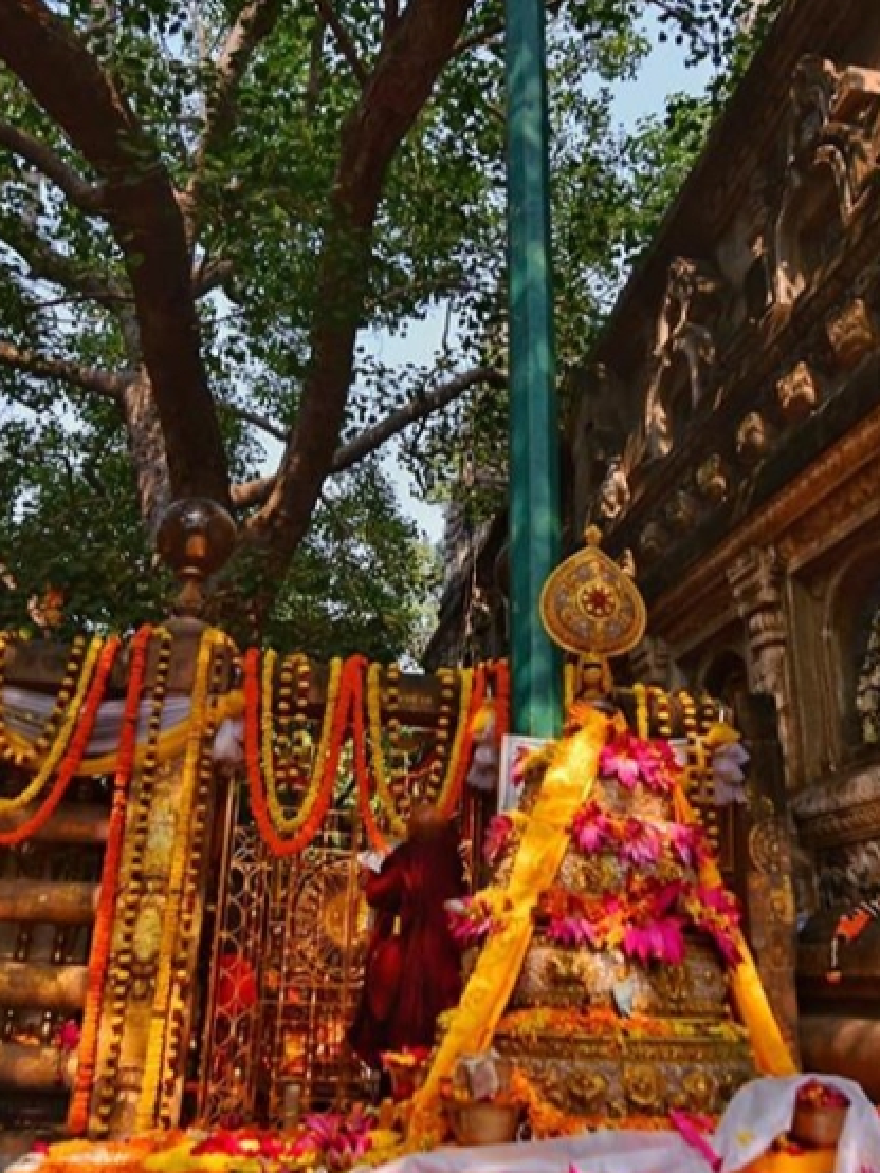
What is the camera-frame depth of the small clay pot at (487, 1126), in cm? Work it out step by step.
Opposite edges: (449, 1123), (519, 1123)
Real size across the line of sight: about 25.5 cm
Size in pixels = 519 - 449 = 70 px
Focal length: about 1070 px
Distance from the camera = focal length * real size / size in pixels = 1070 * 25.5 / 70 = 389.8 cm
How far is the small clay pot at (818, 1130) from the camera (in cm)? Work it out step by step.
Opposite edges: (790, 1127), (843, 1127)
Real size across the line of sight: about 19.0 cm
Size in pixels = 843 - 790 = 53 px
Distance from the camera = focal length * real size / size in pixels = 1070 * 19.0 / 53 = 383.6 cm
